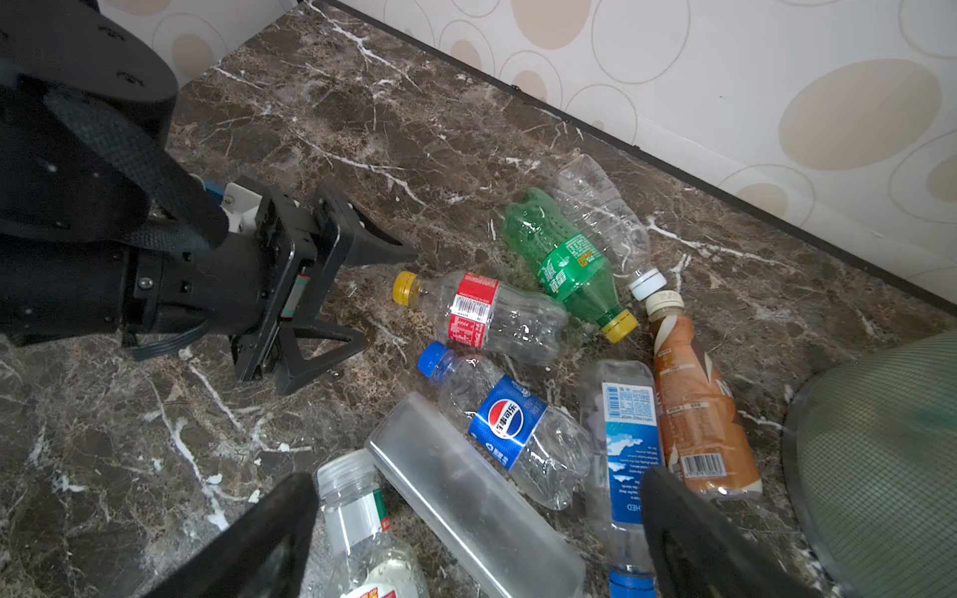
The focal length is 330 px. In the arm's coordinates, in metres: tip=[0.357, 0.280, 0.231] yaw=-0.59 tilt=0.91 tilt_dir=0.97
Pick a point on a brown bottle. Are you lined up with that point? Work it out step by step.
Brown bottle: pixel (709, 457)
Where the gripper would land if lowered vertically: (473, 473)
Error right in the picture ≈ 0.172 m
Error up in the picture ≈ 0.008 m
Picture right, in the arm's axes = (cos(yaw), sin(yaw)) = (cos(-0.59), sin(-0.59)) = (0.831, -0.556)
Picture up, in the arm's axes = (-sin(yaw), cos(yaw)) = (0.556, 0.831)
Move = error right × picture right + error up × picture up = 0.172 × (0.831, -0.556) + 0.008 × (0.556, 0.831) = (0.147, -0.089) m
Goal = tip + move = (0.357, 0.280) + (0.147, -0.089) = (0.504, 0.191) m
Length of the move = √(0.147² + (-0.089)²) = 0.172 m
Lined up (within 0.02 m)? 0.172 ≥ 0.02, so no
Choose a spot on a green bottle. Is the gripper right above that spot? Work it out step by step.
Green bottle: pixel (540, 233)
Where the gripper would land if lowered vertically: (473, 473)
Error right in the picture ≈ 0.065 m
Error up in the picture ≈ 0.191 m
Picture right, in the arm's axes = (cos(yaw), sin(yaw)) = (cos(-0.59), sin(-0.59)) = (0.831, -0.556)
Picture up, in the arm's axes = (-sin(yaw), cos(yaw)) = (0.556, 0.831)
Move = error right × picture right + error up × picture up = 0.065 × (0.831, -0.556) + 0.191 × (0.556, 0.831) = (0.160, 0.123) m
Goal = tip + move = (0.357, 0.280) + (0.160, 0.123) = (0.517, 0.403) m
Length of the move = √(0.160² + 0.123²) = 0.202 m
Lined up (within 0.02 m)? 0.202 ≥ 0.02, so no
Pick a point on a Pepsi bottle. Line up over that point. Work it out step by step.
Pepsi bottle: pixel (530, 434)
Where the gripper would land if lowered vertically: (473, 473)
Error right in the picture ≈ 0.042 m
Error up in the picture ≈ 0.023 m
Picture right, in the arm's axes = (cos(yaw), sin(yaw)) = (cos(-0.59), sin(-0.59)) = (0.831, -0.556)
Picture up, in the arm's axes = (-sin(yaw), cos(yaw)) = (0.556, 0.831)
Move = error right × picture right + error up × picture up = 0.042 × (0.831, -0.556) + 0.023 × (0.556, 0.831) = (0.048, -0.004) m
Goal = tip + move = (0.357, 0.280) + (0.048, -0.004) = (0.405, 0.276) m
Length of the move = √(0.048² + (-0.004)²) = 0.048 m
Lined up before the move (within 0.02 m)? 0.048 ≥ 0.02, so no
